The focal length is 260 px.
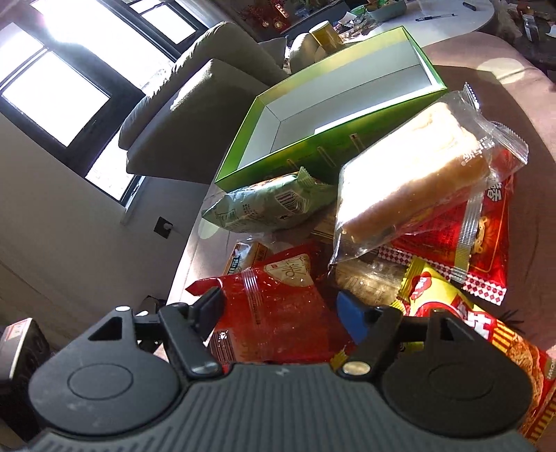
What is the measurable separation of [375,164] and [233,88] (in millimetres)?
489

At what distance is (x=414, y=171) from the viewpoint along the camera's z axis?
0.448ft

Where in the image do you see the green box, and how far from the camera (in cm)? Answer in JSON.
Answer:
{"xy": [313, 153], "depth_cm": 24.0}

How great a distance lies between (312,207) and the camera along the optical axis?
23.4 cm

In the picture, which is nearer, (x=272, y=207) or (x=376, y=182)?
(x=376, y=182)

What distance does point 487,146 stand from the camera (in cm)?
10.2

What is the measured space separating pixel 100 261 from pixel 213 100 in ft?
2.824

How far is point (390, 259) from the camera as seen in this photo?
16.7 centimetres

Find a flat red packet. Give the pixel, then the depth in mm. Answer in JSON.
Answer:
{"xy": [480, 243], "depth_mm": 111}

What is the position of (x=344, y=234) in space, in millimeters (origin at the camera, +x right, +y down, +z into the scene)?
(40, 2, 159)

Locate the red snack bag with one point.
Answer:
[278, 313]

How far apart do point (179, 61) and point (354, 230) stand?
27.31 inches

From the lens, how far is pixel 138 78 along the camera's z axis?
1.325 m

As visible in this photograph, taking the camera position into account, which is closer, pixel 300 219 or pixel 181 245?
pixel 300 219

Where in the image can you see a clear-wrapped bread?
[410,167]

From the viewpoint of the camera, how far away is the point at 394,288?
0.505 feet

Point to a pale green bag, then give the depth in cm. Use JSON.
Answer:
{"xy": [264, 205], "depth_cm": 22.5}

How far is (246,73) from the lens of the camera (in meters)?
0.559

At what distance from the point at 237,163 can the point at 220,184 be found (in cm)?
5.0

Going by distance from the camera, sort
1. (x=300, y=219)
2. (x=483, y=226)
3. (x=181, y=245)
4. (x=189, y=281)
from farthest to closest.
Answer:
(x=181, y=245) > (x=189, y=281) > (x=300, y=219) > (x=483, y=226)

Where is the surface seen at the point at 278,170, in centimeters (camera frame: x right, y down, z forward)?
(-0.2, -6.4, 27.1)

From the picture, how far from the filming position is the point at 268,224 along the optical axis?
251mm
